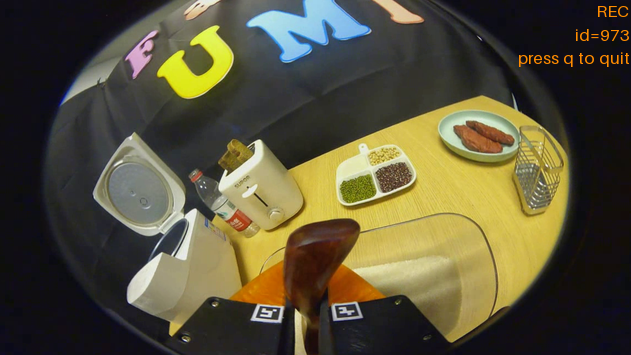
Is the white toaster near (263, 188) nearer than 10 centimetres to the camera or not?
No.

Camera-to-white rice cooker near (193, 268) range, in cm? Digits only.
16.0

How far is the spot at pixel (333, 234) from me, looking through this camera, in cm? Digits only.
6.5

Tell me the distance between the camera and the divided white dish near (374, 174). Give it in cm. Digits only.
33.0

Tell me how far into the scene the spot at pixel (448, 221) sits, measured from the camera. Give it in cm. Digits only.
18.4

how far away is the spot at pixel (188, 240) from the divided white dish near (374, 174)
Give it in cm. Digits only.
34.9

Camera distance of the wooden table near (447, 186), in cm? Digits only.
22.8

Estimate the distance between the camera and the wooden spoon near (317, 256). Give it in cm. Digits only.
6.4

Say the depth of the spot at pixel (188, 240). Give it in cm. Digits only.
19.8

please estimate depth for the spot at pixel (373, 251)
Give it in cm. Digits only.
21.1

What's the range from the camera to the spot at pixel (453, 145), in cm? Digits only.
24.4

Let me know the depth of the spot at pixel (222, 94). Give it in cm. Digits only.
47.8

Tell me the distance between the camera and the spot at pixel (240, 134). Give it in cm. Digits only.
56.2

